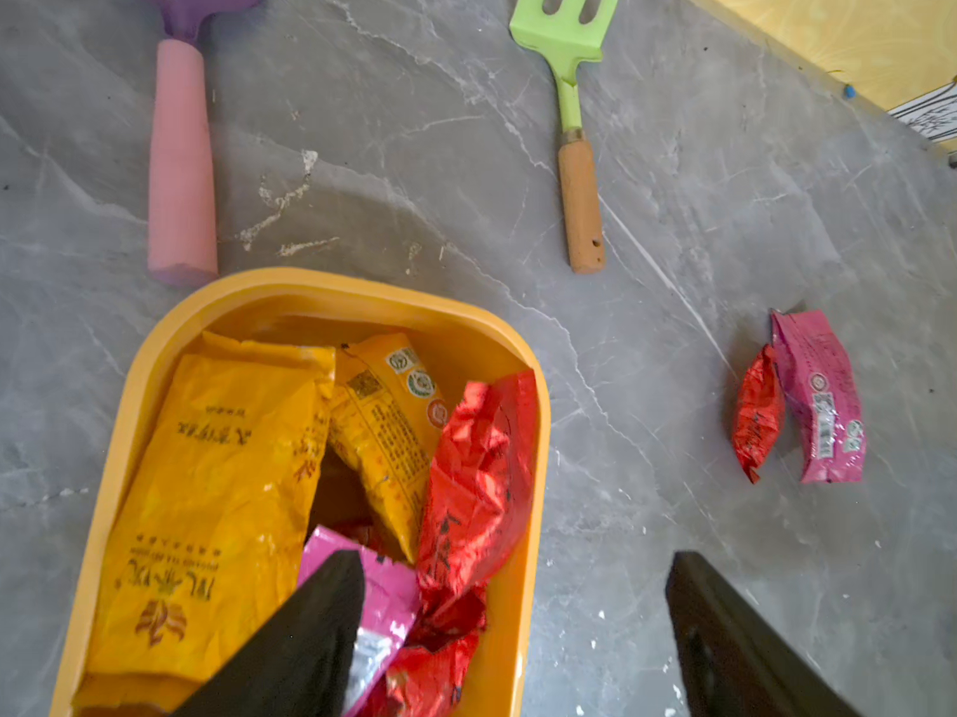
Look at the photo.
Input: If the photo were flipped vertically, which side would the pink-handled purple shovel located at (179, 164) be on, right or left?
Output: left
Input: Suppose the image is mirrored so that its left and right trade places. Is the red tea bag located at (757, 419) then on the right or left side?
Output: left
